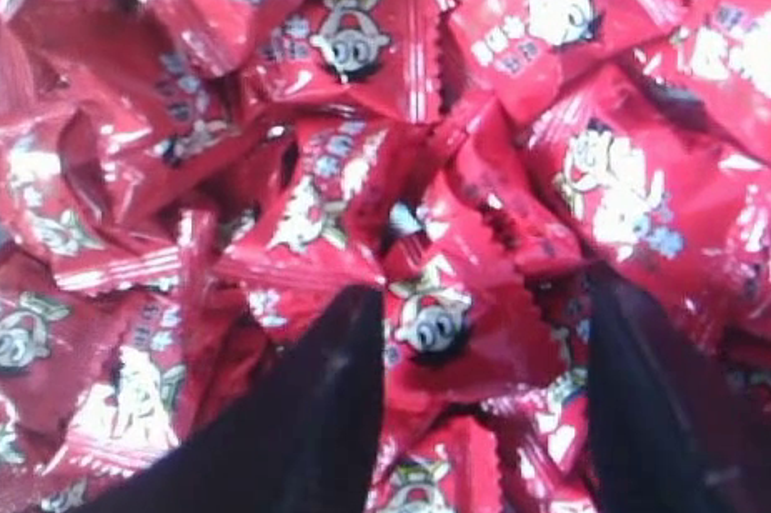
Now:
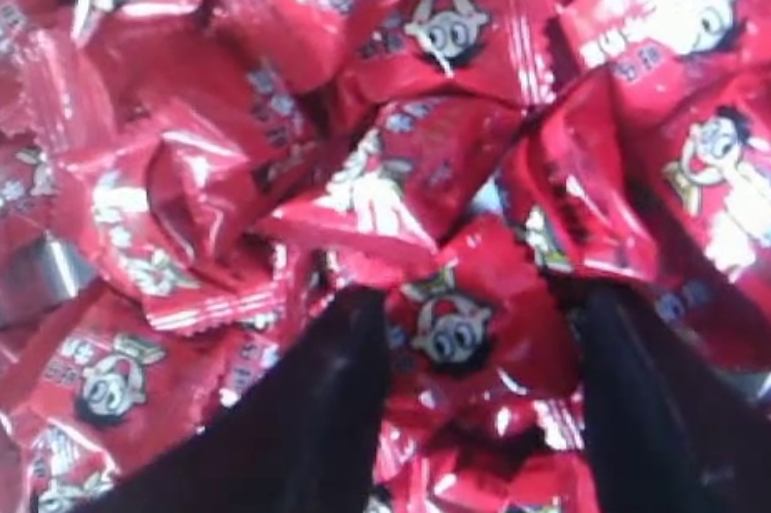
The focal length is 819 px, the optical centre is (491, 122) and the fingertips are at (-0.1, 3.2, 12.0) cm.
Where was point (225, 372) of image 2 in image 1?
[126, 331]
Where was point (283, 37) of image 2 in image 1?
[196, 25]
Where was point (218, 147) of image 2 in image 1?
[127, 117]
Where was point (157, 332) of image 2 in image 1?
[63, 291]
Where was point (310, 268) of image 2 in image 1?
[212, 236]
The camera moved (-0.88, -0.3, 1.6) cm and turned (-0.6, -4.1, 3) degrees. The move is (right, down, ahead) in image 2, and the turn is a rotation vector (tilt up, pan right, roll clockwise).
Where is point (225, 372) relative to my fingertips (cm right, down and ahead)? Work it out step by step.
Match in image 1: (126, 331)
Lens distortion: small
With the camera's turn undone = (126, 331) rotated by (0.6, 4.1, -3) degrees = (206, 333)
Disparity in y = 333 - 372 = -39 px
Pixels from centre = 333 - 122 = 211 px
Depth = (focal length * move down - pixels from centre * move ahead) / disparity = (819 * (-0.3) - 211 * 1.6) / (-39) = (-245.7 - 337.6) / (-39) = -583.3 / (-39) = 15.0 cm
Right of the camera = (x - centre x) * depth / focal length = (225 - 491) * 15.0 / 819 = -4.9 cm
Down from the camera = (y - centre y) * depth / focal length = (372 - 122) * 15.0 / 819 = 4.6 cm
Offset = (right, down, depth) - fingertips = (-4.9, 4.6, 15.0) - (-0.1, 3.2, 12.0) = (-4.8, 1.4, 3.0) cm
Between the fingers? no
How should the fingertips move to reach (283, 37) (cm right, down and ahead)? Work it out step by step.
Match in image 1: (196, 25)
Lens distortion: small
With the camera's turn undone = (196, 25) rotated by (0.6, 4.1, -3) degrees = (256, 32)
Disparity in x = 256 - 283 = -27 px
Pixels from centre = 256 - 491 = -235 px
Depth = (focal length * move right - pixels from centre * move ahead) / disparity = (819 * (-0.88) - (-235) * 1.6) / (-27) = (-720.72 - (-376)) / (-27) = -344.72 / (-27) = 12.8 cm
Right of the camera = (x - centre x) * depth / focal length = (283 - 491) * 12.8 / 819 = -3.3 cm
Down from the camera = (y - centre y) * depth / focal length = (37 - 122) * 12.8 / 819 = -1.3 cm
Offset = (right, down, depth) - fingertips = (-3.3, -1.3, 12.8) - (-0.1, 3.2, 12.0) = (-3.2, -4.5, 0.8) cm
Between the fingers? no
